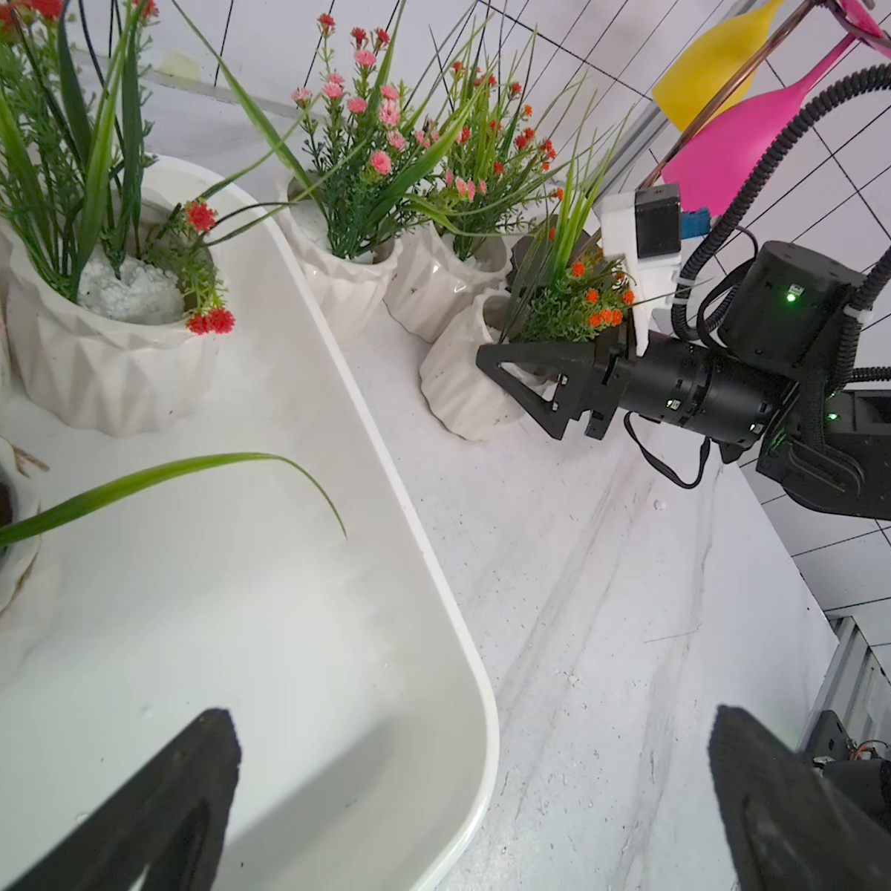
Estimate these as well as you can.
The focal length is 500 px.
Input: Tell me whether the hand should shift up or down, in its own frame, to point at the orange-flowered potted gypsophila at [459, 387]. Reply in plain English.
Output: To aim directly at the orange-flowered potted gypsophila at [459, 387], the end effector must shift, in its own frame, down.
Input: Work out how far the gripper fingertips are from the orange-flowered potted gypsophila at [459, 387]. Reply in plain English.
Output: The gap from the gripper tips to the orange-flowered potted gypsophila at [459, 387] is around 29.7 cm.
